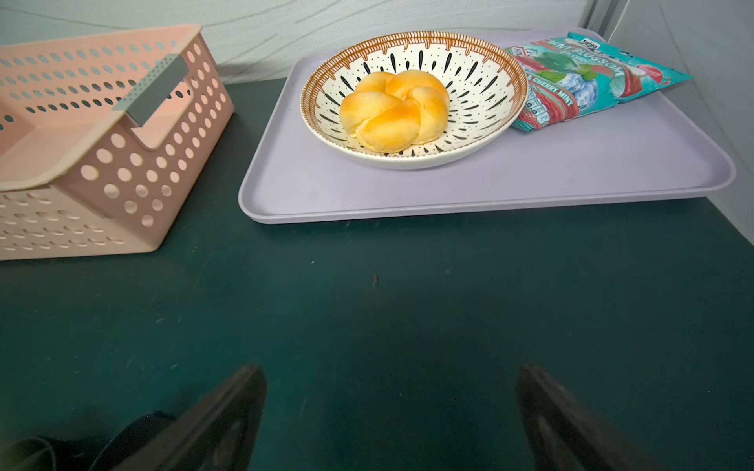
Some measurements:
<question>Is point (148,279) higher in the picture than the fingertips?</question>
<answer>Yes.</answer>
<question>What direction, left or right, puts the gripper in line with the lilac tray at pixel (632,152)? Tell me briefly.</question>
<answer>Easy: right.</answer>
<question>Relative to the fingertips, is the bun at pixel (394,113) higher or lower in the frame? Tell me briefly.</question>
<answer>In the frame, the bun at pixel (394,113) appears higher than the fingertips.</answer>
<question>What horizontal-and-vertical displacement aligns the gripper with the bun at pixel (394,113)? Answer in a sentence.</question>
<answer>That's 0.2 inches right and 2.7 inches up.</answer>
